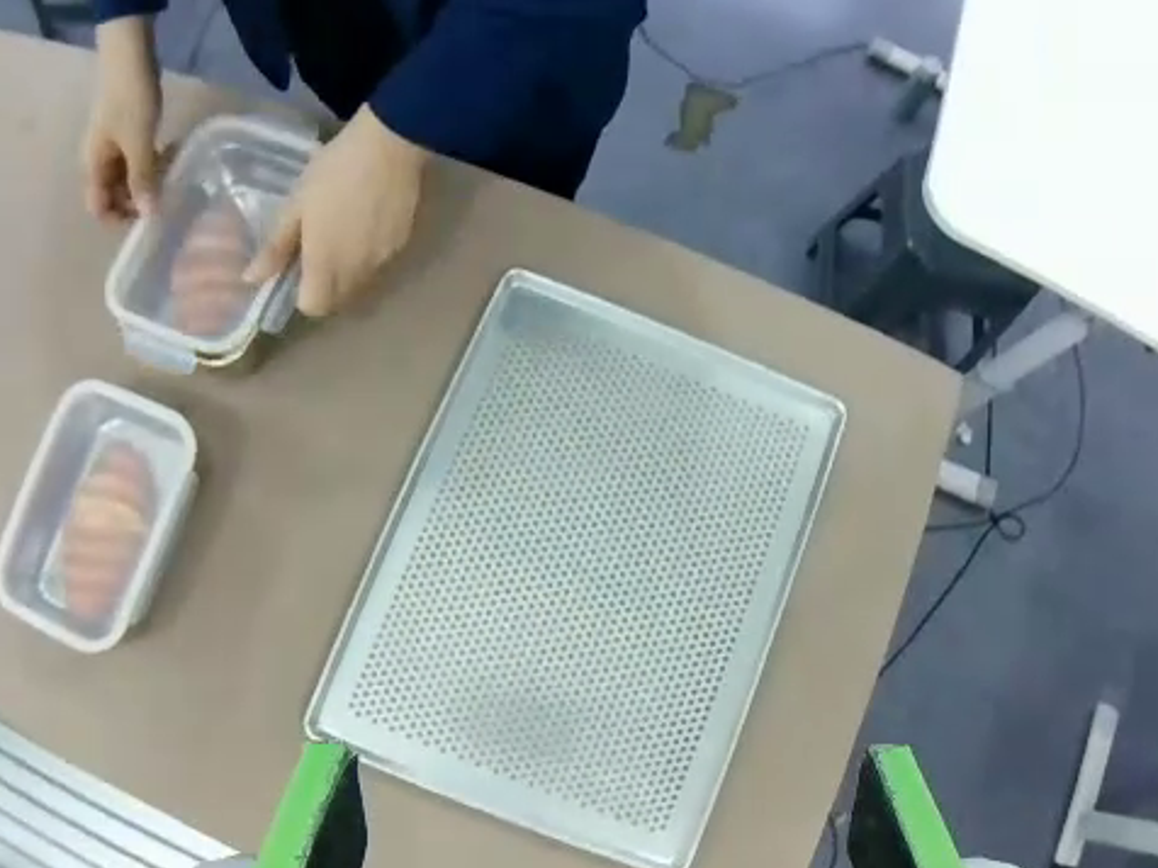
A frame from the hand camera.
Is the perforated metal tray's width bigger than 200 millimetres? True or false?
True
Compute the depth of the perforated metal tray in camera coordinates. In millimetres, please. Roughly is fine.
674
